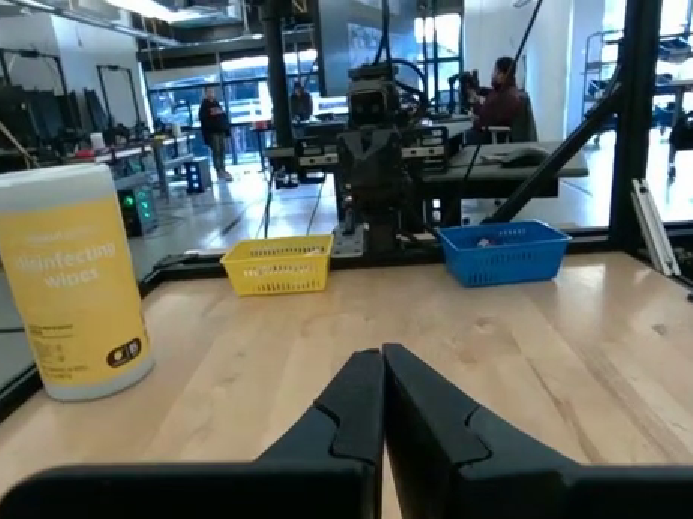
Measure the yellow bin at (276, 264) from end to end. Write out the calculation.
True size ≈ 14.2 cm
Endpoints: (227, 270), (329, 262)
Size in the image = √((329 - 227)² + (270 - 262)²) = 102 px
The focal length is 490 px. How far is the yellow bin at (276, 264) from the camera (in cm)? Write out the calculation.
Depth = focal length × true size / size in the image = 490 × 14.2 / 102 = 68.2 cm
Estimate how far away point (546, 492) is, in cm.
3.9
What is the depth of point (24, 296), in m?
0.43
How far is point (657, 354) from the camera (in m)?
0.44
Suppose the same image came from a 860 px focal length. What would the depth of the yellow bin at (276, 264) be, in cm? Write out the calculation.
Depth = focal length × true size / size in the image = 860 × 14.2 / 102 = 119.7 cm
